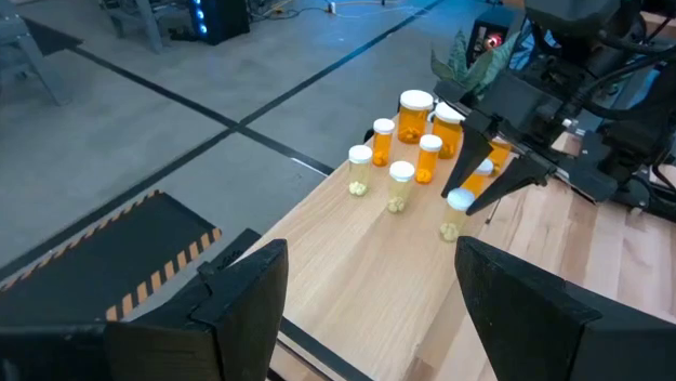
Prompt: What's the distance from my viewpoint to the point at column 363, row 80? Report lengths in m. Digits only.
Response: 2.76

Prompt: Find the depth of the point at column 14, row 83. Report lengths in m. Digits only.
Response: 2.59

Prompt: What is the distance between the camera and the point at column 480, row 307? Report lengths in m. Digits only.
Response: 0.09

